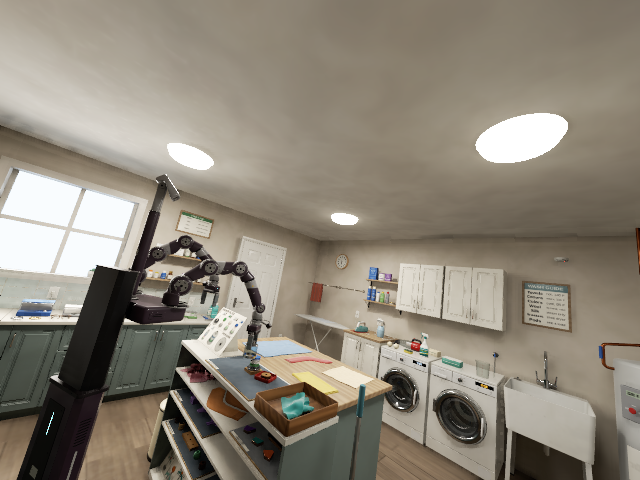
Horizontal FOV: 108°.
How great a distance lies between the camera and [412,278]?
10.842ft

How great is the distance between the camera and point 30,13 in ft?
3.381

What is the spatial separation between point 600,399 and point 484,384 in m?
0.965

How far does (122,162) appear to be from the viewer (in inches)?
101.57

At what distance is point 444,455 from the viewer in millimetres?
2369

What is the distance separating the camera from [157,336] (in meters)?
2.598

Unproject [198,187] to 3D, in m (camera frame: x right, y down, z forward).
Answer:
(-1.551, -0.670, 2.988)

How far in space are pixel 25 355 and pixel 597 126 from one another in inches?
163.13

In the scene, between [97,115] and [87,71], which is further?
[97,115]

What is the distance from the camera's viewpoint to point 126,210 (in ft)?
9.515

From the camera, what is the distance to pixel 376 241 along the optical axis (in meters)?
4.189

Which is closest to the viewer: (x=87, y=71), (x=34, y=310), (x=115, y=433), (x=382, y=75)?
(x=382, y=75)

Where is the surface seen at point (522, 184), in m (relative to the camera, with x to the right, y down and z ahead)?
(1.472, -0.403, 1.702)

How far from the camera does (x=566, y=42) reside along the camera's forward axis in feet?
2.645

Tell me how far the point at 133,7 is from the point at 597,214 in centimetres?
330.1

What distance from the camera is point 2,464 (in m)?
1.543

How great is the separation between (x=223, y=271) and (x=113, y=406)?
2.300 metres

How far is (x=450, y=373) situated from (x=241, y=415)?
2227 millimetres

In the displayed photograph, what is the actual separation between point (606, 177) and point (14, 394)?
4611 millimetres

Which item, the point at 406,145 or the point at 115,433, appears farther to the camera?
the point at 115,433

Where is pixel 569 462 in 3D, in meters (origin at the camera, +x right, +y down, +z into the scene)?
(2.310, 2.060, 2.168)

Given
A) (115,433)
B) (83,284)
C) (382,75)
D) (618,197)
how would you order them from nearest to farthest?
(382,75), (618,197), (115,433), (83,284)

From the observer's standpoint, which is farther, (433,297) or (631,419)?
(433,297)
